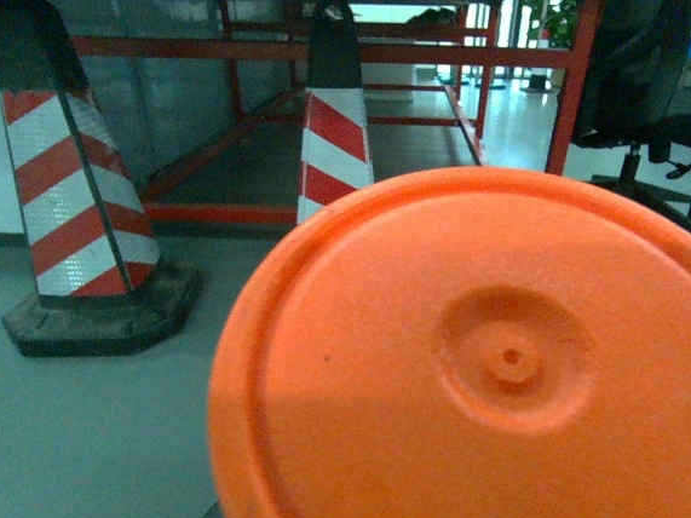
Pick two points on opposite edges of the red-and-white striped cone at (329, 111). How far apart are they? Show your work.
Real span ≈ 11.6 cm
Endpoints: (306, 110), (366, 114)
Apparent span = √((366 - 306)² + (114 - 110)²) = 60 px
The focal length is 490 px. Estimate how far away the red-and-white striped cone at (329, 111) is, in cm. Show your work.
Distance from the camera = focal length × real span / apparent span = 490 × 11.6 / 60 = 94.7 cm
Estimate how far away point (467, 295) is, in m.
0.080
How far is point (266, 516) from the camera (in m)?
0.071
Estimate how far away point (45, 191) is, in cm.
94.0
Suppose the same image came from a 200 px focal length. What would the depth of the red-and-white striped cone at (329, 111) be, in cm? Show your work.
Distance from the camera = focal length × real span / apparent span = 200 × 11.6 / 60 = 38.7 cm
